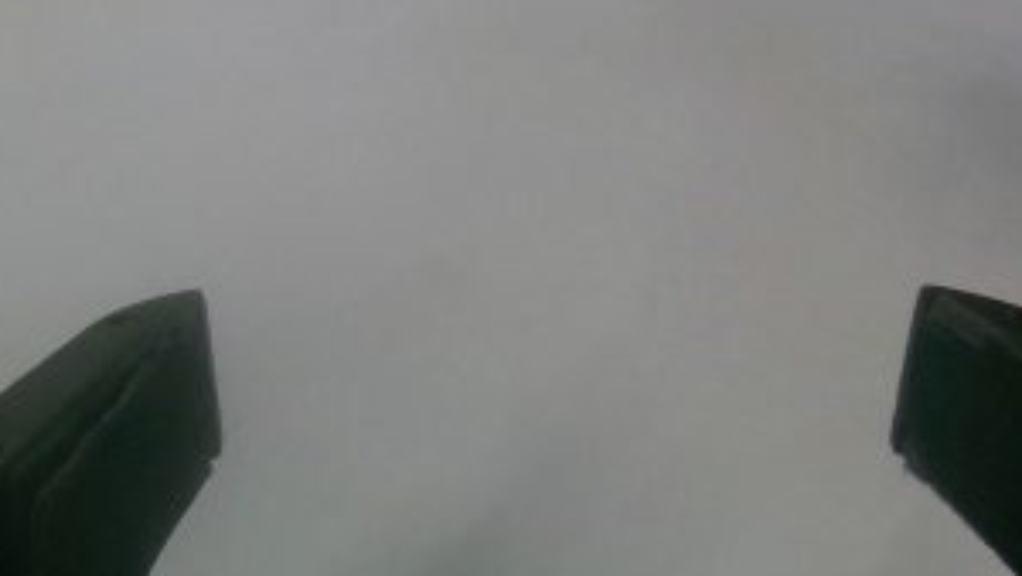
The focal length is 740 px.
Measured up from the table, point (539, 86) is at 0 mm.
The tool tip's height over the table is 72 mm.
